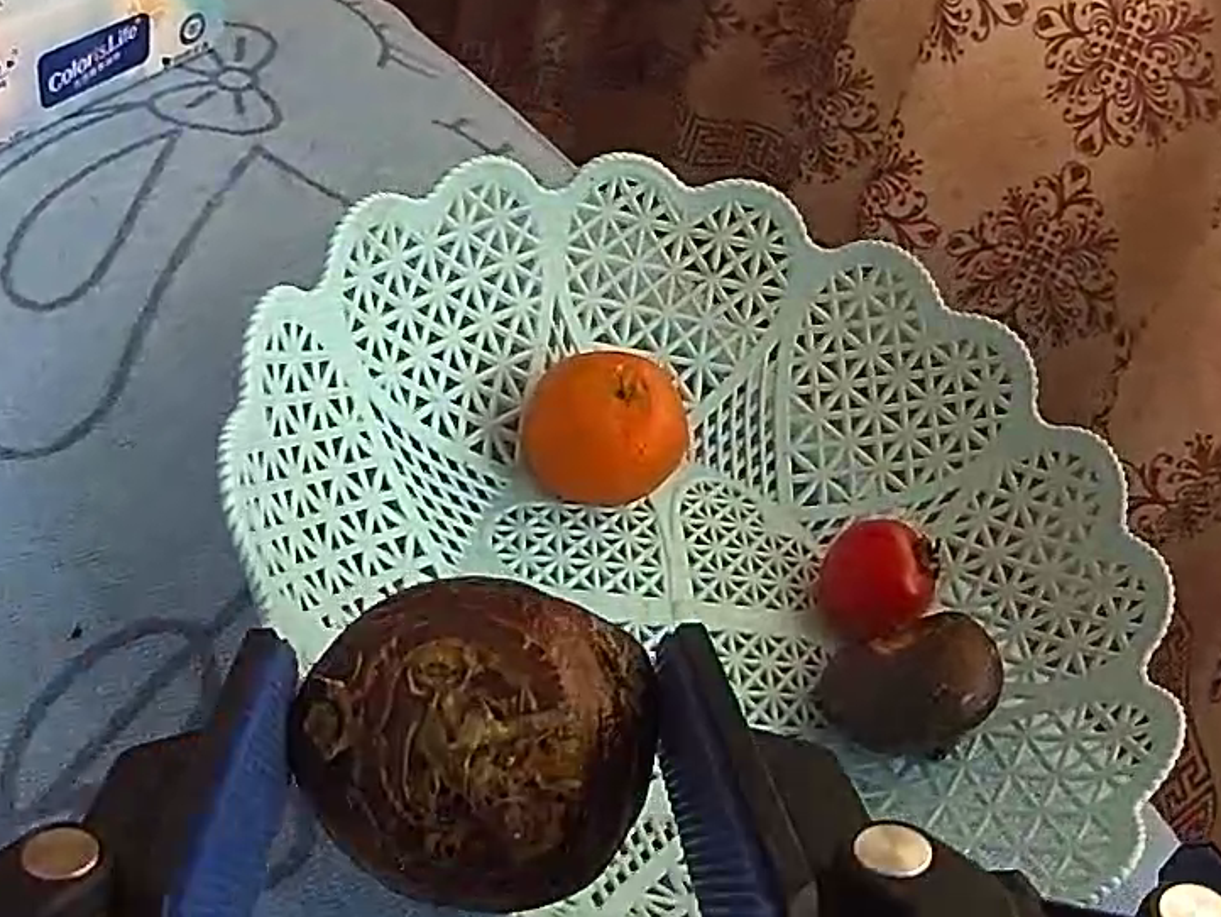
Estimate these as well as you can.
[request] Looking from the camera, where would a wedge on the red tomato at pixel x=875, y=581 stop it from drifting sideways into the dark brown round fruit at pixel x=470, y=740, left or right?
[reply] left
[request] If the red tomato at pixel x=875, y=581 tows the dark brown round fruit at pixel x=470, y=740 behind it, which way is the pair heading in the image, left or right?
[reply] right
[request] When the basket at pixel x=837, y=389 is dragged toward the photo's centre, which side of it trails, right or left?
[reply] right
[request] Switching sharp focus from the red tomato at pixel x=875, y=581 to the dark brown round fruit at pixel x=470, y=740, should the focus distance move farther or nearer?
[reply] nearer
